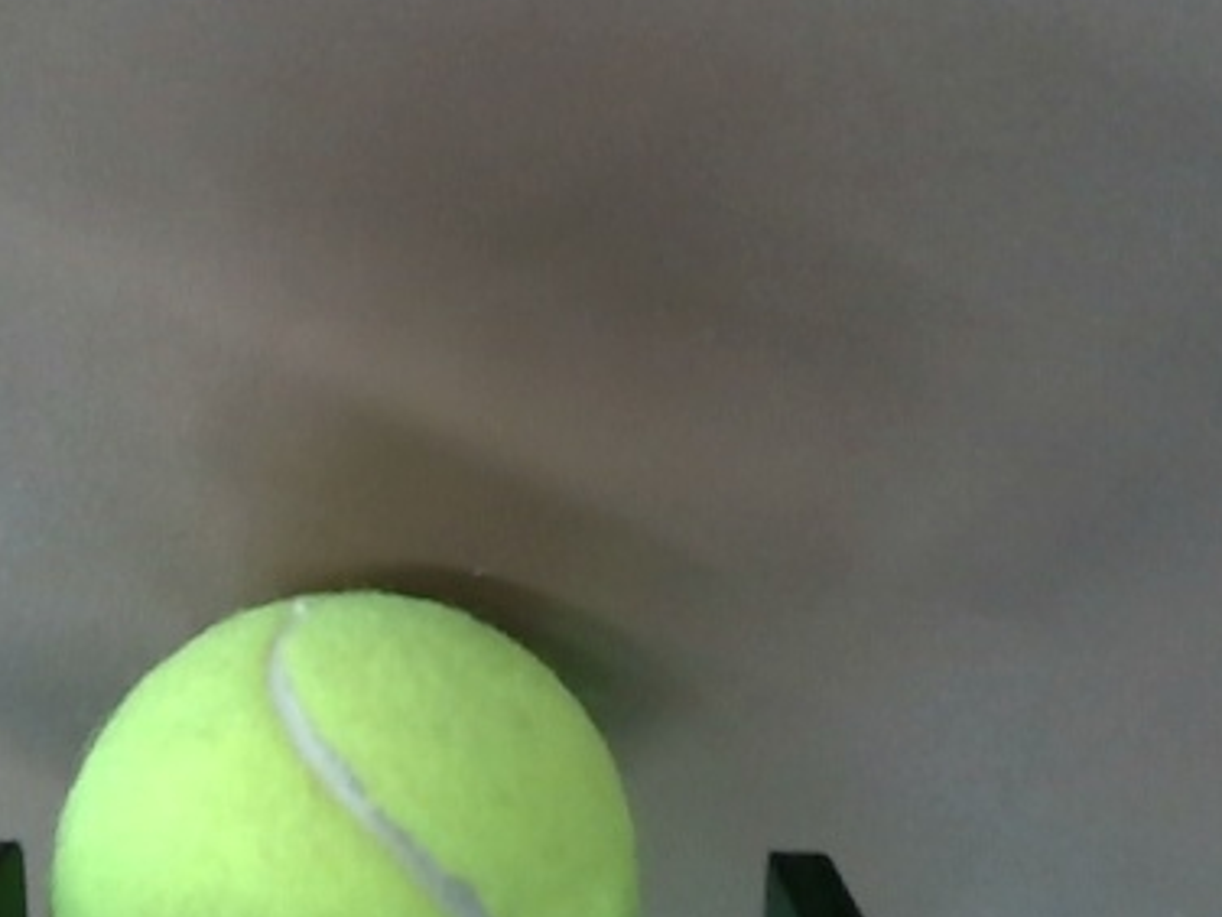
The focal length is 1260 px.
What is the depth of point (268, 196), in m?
0.129
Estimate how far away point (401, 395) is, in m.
0.143
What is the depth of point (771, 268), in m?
0.128
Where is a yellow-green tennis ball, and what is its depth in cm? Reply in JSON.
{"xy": [346, 902], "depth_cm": 12.4}
